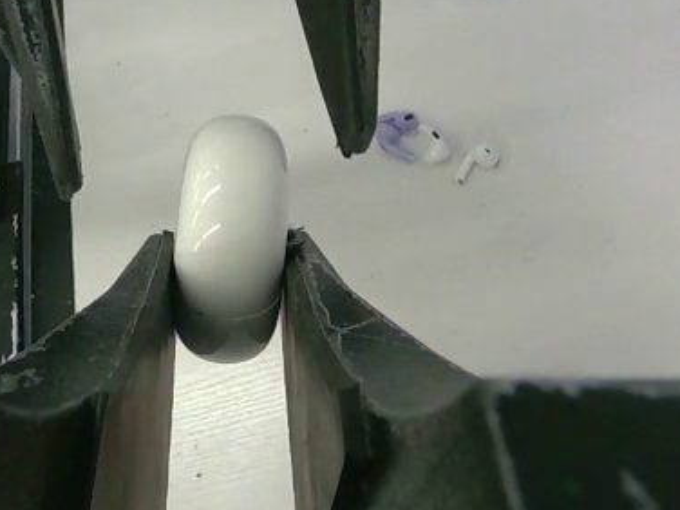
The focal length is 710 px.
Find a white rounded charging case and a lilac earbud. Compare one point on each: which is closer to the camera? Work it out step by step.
White rounded charging case: at (236, 183), depth ≈ 12.3 cm
Lilac earbud: at (393, 140), depth ≈ 46.7 cm
Comparison: 12.3 < 46.7
Closer: white rounded charging case
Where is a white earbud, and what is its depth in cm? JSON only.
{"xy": [476, 161], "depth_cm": 44.6}
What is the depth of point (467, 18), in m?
0.507
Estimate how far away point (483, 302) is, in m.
0.401
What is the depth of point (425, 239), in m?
0.428
